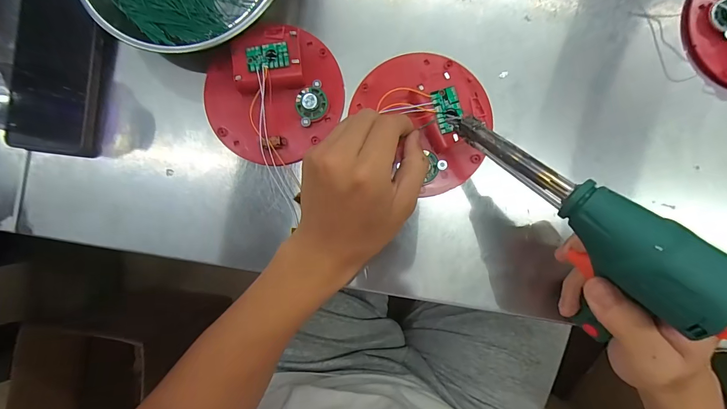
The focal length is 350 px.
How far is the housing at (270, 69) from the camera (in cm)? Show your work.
Edges: (275, 24), (275, 166)
Real span ~ 12.4 cm
Span in pixels = 166 - 24 = 142 px
Distance from the camera = focal length * real span / span in pixels = 350 * 12.4 / 142 = 30.6 cm
